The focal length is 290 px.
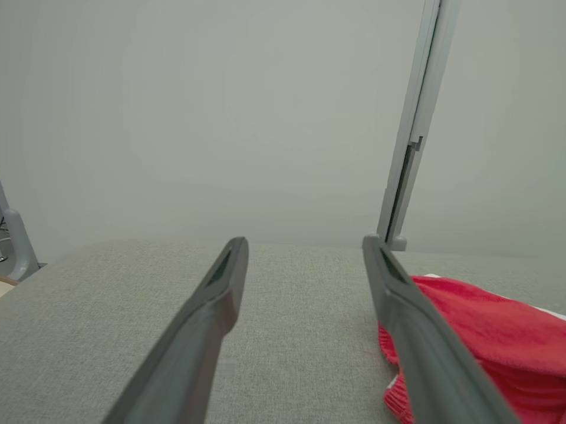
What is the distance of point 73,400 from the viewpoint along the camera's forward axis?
0.211 metres

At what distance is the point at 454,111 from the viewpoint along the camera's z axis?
24.74 inches

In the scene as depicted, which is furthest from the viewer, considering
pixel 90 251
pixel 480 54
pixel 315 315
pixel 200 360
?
pixel 480 54

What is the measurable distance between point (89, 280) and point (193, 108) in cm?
44.5

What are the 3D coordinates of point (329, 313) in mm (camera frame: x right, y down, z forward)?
(48, 105, 291)

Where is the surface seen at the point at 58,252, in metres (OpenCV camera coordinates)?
(-0.622, 0.115, 0.841)

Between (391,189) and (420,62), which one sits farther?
(391,189)

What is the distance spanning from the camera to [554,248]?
2.420 ft

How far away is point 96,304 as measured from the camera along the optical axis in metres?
0.308

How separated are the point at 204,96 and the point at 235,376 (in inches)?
23.23

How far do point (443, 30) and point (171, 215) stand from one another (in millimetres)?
758

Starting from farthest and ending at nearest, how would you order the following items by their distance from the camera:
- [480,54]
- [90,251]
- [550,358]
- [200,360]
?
[480,54] → [90,251] → [550,358] → [200,360]

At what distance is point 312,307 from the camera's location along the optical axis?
0.984 ft

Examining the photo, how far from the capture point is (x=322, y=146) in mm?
683

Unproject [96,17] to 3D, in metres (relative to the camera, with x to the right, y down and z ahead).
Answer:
(-0.369, -0.387, 0.608)

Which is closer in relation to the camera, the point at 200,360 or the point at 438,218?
the point at 200,360

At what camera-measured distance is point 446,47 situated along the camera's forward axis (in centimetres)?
58.4

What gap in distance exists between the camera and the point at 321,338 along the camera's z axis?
0.855 feet

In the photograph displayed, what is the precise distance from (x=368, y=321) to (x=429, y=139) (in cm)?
53.9

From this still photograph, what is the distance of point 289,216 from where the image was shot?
2.493 ft

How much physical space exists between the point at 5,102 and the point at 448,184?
1.053 m

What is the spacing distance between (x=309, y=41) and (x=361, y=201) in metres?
0.378

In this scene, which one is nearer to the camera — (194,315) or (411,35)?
(194,315)
